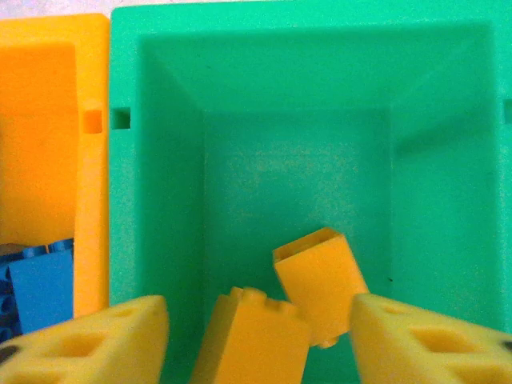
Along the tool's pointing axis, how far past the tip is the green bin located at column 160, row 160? Around 3.3 centimetres.
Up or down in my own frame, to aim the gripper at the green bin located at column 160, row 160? Up.
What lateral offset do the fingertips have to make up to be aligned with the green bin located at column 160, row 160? 3.3 centimetres to the left.
